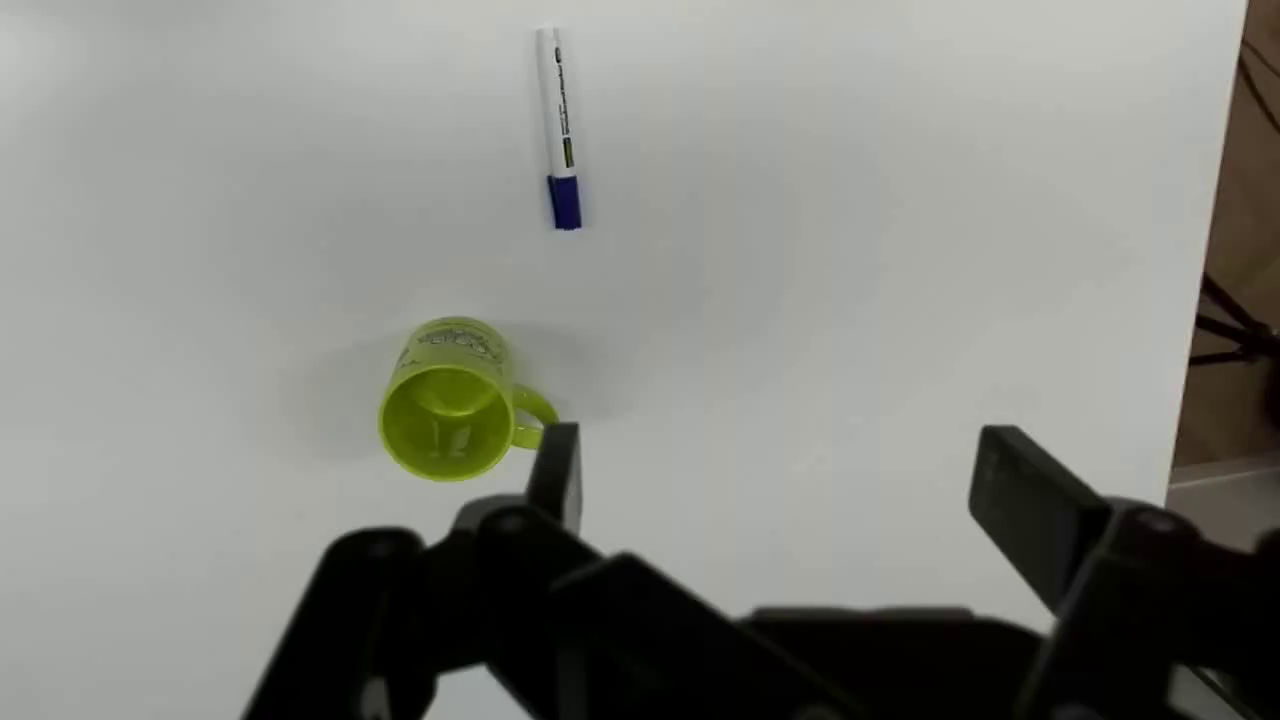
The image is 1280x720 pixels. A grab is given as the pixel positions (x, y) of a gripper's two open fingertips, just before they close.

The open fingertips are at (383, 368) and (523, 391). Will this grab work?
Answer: Yes

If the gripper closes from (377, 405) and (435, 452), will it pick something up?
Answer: No

